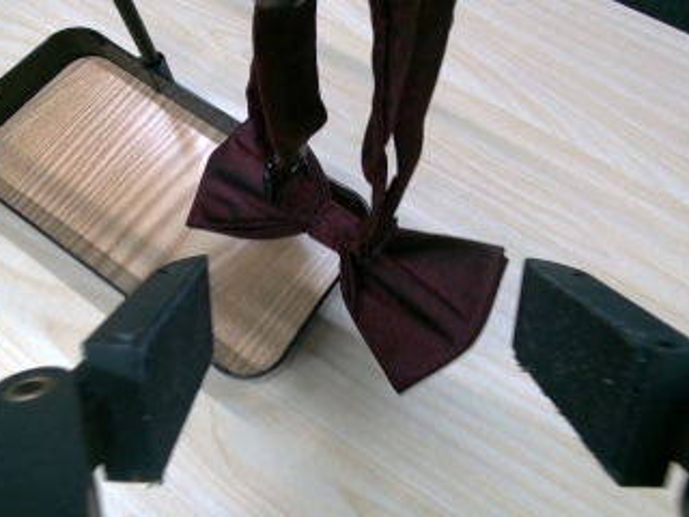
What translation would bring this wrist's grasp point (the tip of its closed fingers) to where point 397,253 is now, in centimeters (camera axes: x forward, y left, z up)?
(4.8, -1.4, 0.8)

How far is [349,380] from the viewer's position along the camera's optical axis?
0.711ft

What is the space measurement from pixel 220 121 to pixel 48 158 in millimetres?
92

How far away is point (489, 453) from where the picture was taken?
0.690 ft

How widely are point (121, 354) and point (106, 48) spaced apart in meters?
0.250

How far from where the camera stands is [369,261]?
0.162 m

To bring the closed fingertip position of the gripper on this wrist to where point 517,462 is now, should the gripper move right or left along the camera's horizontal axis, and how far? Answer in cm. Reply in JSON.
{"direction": "right", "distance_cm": 7.3}

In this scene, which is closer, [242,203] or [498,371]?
[242,203]

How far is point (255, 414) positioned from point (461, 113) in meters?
0.199

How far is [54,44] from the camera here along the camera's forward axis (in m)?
0.241

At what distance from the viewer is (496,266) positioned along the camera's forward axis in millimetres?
155

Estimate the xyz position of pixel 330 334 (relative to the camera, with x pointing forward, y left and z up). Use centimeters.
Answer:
(22.3, 0.7, -3.6)

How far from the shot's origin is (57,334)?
21.4 centimetres

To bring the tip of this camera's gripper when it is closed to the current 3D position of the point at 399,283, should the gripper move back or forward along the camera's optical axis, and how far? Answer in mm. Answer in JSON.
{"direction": "forward", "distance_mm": 45}

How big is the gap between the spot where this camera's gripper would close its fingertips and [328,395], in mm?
116

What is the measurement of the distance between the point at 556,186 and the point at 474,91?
0.073 meters

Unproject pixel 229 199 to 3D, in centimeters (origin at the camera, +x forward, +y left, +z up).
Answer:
(18.2, 4.5, 2.3)

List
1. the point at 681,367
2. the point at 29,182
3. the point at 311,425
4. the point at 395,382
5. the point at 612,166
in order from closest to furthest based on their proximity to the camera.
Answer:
the point at 681,367, the point at 395,382, the point at 311,425, the point at 29,182, the point at 612,166

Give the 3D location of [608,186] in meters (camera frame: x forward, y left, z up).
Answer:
(0.263, -0.144, 0.040)

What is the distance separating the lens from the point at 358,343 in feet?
0.730

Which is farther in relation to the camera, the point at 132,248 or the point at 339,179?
the point at 339,179

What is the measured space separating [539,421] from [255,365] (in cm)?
13.2

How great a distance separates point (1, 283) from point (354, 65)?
22.4 centimetres

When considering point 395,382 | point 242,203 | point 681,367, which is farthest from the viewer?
point 242,203

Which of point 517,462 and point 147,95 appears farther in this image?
point 147,95

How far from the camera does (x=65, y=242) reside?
22.2cm

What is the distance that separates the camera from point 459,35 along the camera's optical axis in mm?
294
